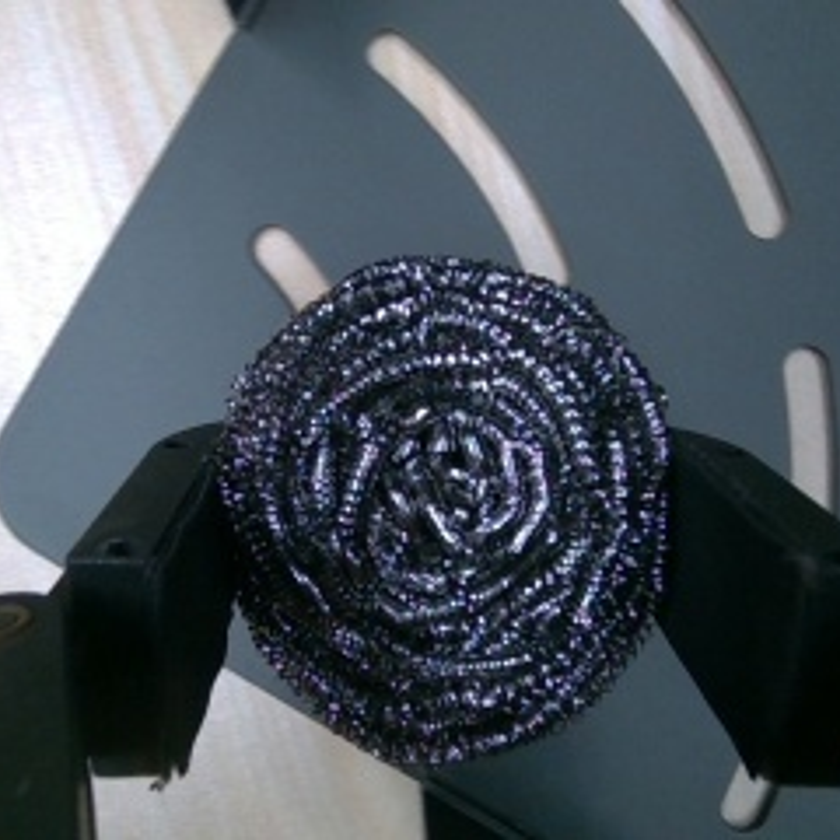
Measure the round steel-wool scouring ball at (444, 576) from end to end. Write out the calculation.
True size ≈ 5.1 cm
Opposite edges: (444, 260), (444, 761)
Apparent size = 761 - 260 = 501 px
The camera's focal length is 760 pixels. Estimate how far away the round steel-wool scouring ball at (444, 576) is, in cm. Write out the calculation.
Distance = focal length · true size / apparent size = 760 · 5.1 / 501 = 7.7 cm
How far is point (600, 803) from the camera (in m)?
0.138
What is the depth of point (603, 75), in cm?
13.6
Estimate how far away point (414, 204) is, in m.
0.137
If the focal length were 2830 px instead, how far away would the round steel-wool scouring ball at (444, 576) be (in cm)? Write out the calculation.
Distance = focal length · true size / apparent size = 2830 · 5.1 / 501 = 28.8 cm
